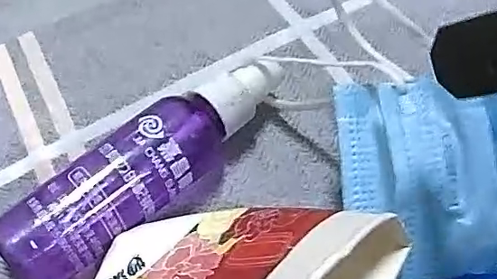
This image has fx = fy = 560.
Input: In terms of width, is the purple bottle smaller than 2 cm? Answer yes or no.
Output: no
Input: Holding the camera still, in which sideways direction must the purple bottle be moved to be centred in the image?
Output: right
